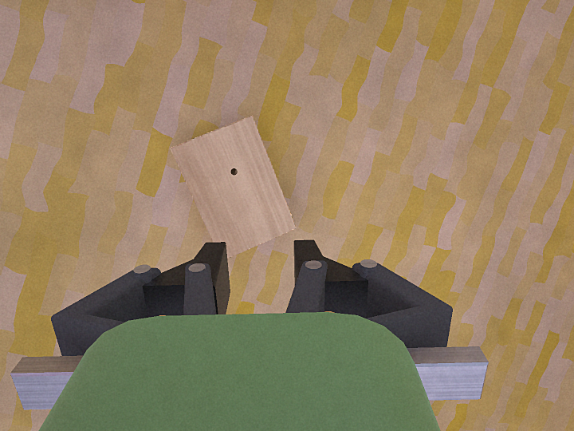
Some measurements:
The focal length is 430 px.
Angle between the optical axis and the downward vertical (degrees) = 17 degrees
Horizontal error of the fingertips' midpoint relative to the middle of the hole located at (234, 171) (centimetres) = 2.0 centimetres
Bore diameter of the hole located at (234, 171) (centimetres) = 0.4 centimetres
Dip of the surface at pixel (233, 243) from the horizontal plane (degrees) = 0 degrees
